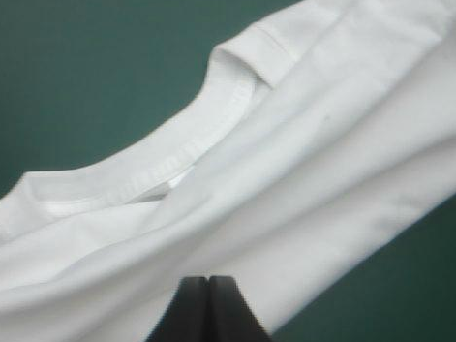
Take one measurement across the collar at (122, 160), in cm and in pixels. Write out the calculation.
Physical size ≈ 15.8 cm
Opposite edges: (5, 237), (256, 73)
Size in pixels = √((256 − 5)² + (237 − 73)²) = 300 px
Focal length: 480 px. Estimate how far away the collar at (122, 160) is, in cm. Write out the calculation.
Depth = focal length × physical size ÷ size in pixels = 480 × 15.8 ÷ 300 = 25.3 cm
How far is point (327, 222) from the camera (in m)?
0.263
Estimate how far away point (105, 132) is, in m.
0.257
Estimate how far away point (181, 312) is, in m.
0.096
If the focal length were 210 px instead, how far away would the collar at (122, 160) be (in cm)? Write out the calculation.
Depth = focal length × physical size ÷ size in pixels = 210 × 15.8 ÷ 300 = 11.1 cm
